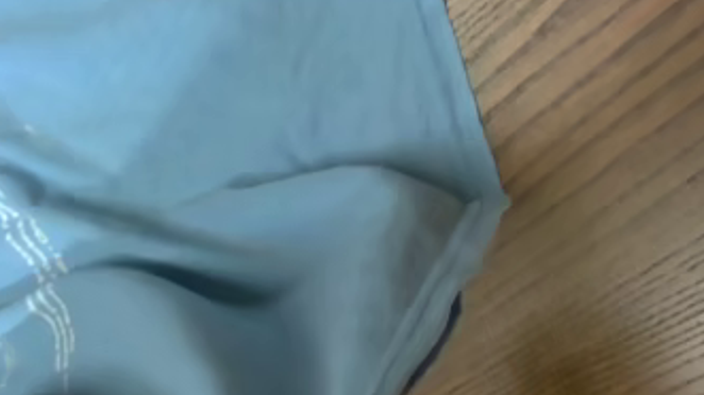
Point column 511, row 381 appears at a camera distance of 0.294 m.
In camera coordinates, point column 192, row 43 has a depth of 0.289 m.
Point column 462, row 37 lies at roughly 0.257 m from the camera.
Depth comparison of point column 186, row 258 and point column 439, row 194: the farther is point column 186, row 258.
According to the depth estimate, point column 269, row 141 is 0.293 m from the camera.
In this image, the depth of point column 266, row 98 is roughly 0.288 m.
